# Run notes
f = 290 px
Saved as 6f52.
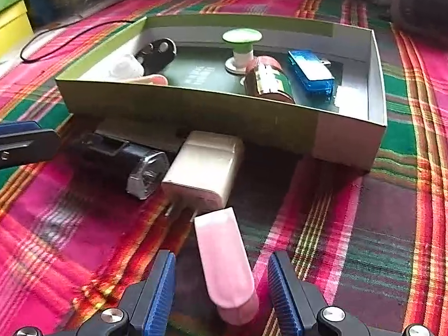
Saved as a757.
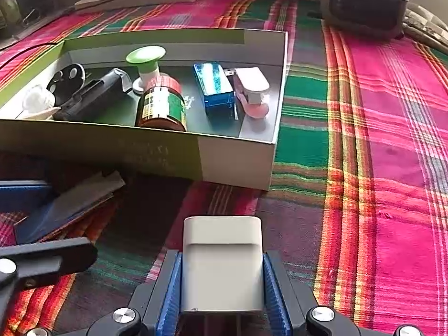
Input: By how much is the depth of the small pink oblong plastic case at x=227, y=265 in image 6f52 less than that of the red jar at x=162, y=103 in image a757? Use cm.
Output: 5.3
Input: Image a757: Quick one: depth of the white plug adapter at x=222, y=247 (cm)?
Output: 11.4
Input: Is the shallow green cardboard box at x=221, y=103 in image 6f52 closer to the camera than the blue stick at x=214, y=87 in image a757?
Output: yes
